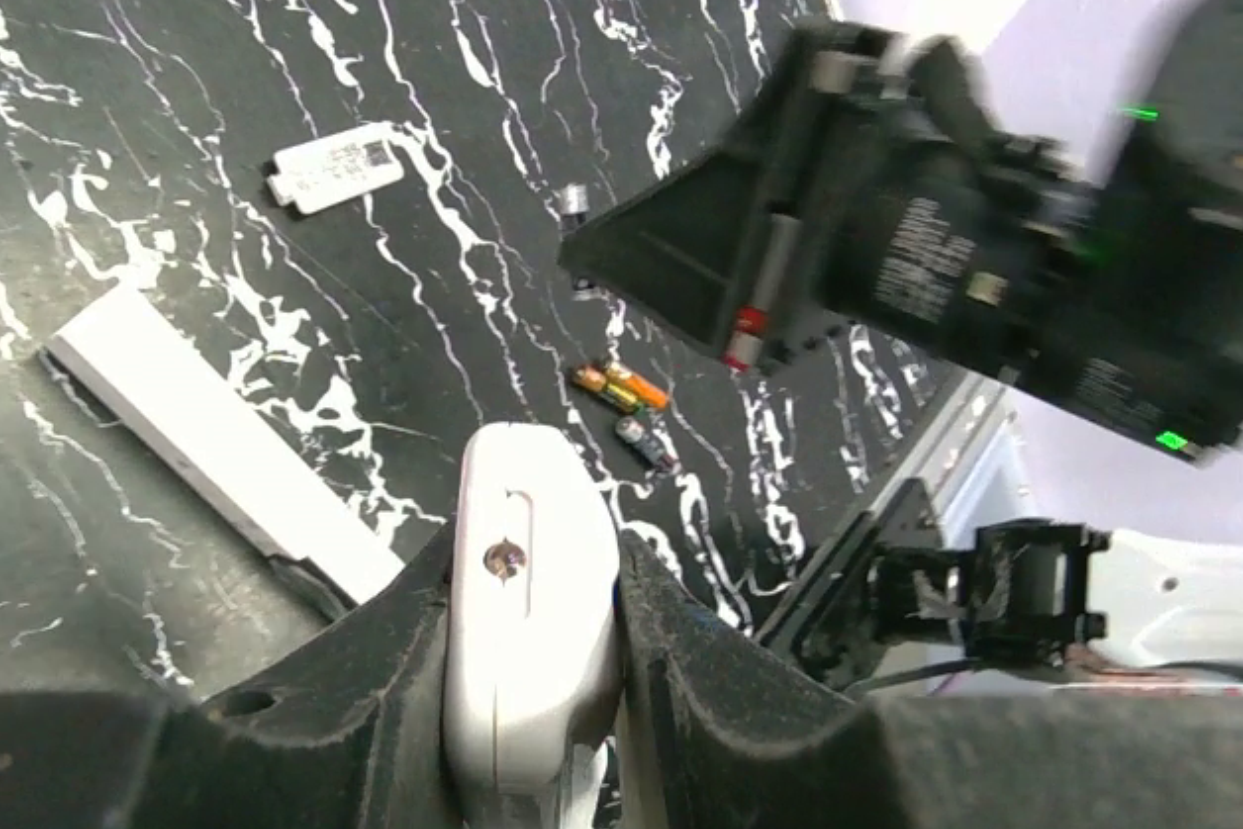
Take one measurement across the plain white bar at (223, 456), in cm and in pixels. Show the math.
True span ≈ 3.1 cm
Edge pixels: (193, 487), (263, 417)
Span in the image = √((263 - 193)² + (487 - 417)²) = 99 px
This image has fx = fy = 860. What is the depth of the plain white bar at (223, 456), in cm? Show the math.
Depth = focal length × true span / span in the image = 860 × 3.1 / 99 = 26.9 cm
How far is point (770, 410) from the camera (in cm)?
51.8
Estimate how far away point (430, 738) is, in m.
0.088
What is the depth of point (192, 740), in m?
0.039
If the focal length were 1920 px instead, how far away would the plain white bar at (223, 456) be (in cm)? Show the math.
Depth = focal length × true span / span in the image = 1920 × 3.1 / 99 = 60.1 cm
